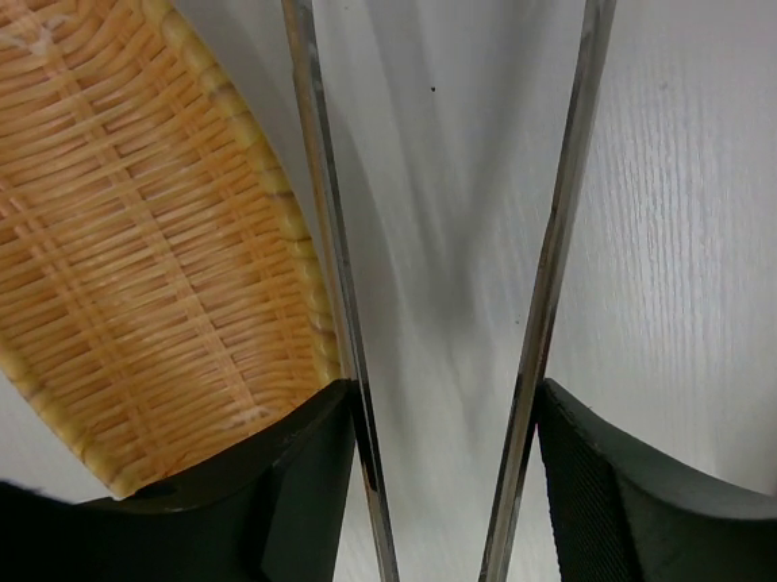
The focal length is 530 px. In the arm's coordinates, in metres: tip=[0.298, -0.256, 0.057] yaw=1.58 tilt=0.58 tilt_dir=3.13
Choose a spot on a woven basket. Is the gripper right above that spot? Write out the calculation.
Woven basket: at (166, 324)
Where the gripper would land: (442, 346)
Gap right in the image ≈ -0.093 m
Gap up in the image ≈ 0.012 m
Image right, in the arm's axes = (cos(yaw), sin(yaw)) = (cos(1.58), sin(1.58)) = (-0.009, 1.000)
Image up, in the arm's axes = (-sin(yaw), cos(yaw)) = (-1.000, -0.009)
Move = gap right × image right + gap up × image up = -0.093 × (-0.009, 1.000) + 0.012 × (-1.000, -0.009) = (-0.011, -0.093) m
Goal = tip + move = (0.298, -0.256) + (-0.011, -0.093) = (0.287, -0.349) m
Length of the move = √((-0.011)² + (-0.093)²) = 0.094 m
Lined up (within 0.02 m)? 0.094 ≥ 0.02, so no
